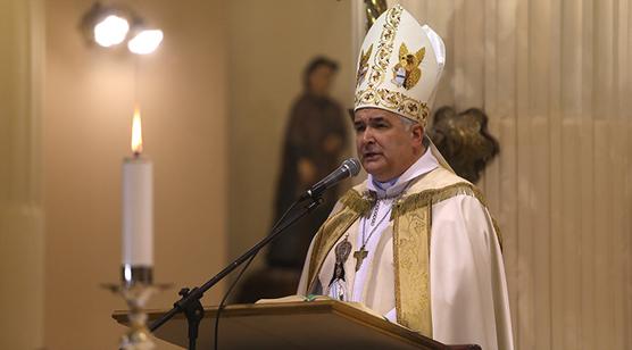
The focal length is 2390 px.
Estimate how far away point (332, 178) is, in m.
5.818
